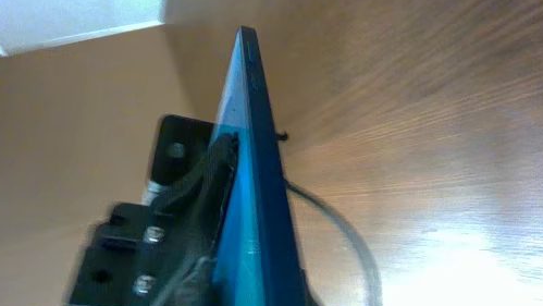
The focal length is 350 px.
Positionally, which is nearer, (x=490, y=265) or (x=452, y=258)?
(x=490, y=265)

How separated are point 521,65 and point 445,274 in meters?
0.163

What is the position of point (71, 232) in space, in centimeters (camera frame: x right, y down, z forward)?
(-43.0, 17.1, 73.0)

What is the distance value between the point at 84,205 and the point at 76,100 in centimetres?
23.8

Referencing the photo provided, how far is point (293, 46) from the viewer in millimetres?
369

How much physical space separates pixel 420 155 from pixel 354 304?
231 mm

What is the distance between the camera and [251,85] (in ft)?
0.398

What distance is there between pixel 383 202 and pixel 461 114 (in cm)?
11.4

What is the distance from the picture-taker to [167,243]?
14.3 centimetres

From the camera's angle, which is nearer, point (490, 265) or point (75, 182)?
point (490, 265)

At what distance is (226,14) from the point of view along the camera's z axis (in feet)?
1.624

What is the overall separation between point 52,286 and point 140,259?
2.380 ft

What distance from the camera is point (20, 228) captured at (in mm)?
696

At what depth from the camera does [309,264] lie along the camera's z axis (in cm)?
49.4

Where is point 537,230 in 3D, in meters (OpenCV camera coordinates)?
(0.147, 0.043, 0.204)

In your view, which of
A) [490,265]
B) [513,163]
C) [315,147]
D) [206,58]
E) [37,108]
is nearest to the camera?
[513,163]

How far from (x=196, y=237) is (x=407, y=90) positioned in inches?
8.01

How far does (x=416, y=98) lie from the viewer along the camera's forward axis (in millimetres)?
251

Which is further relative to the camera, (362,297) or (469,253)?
(362,297)

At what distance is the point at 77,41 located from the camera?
796 mm

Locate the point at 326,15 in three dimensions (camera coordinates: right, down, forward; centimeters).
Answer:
(4.8, -11.9, 30.8)

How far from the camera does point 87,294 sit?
0.480 feet

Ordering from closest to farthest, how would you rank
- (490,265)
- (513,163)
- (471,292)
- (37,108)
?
(513,163), (490,265), (471,292), (37,108)
